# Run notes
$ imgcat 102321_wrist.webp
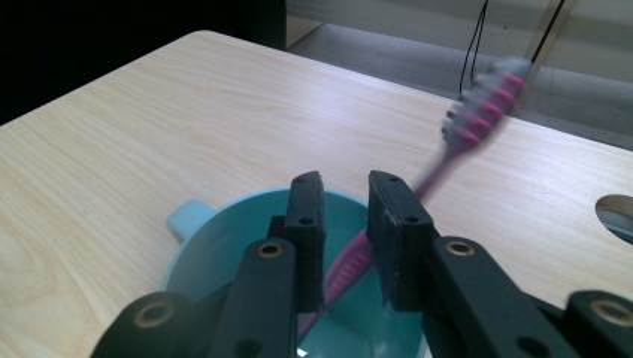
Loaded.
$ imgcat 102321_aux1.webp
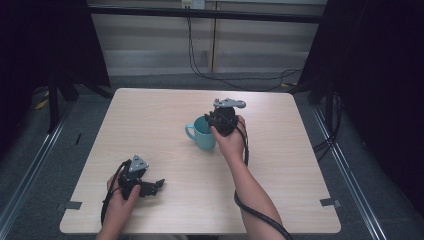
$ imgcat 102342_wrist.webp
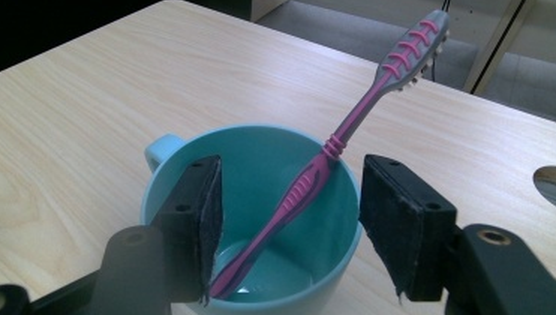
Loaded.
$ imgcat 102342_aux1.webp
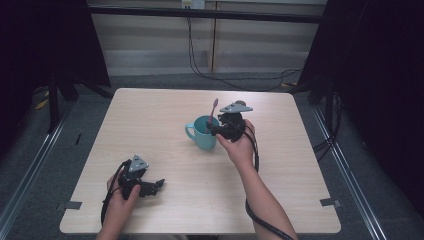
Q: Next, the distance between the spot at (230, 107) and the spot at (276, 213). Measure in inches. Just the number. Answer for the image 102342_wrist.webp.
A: 7.7
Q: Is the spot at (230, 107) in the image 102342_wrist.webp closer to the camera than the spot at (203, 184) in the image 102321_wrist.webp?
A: no
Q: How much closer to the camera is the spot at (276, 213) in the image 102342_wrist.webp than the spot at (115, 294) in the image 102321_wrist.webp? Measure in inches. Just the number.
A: 2.1
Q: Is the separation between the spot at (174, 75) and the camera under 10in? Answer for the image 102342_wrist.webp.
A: no
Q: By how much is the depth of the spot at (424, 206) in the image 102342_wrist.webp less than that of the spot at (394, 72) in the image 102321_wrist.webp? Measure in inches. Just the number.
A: 60.3
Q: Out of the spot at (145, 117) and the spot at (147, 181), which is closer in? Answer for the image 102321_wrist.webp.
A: spot at (147, 181)
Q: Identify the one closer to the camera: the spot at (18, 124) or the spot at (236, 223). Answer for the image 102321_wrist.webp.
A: spot at (236, 223)
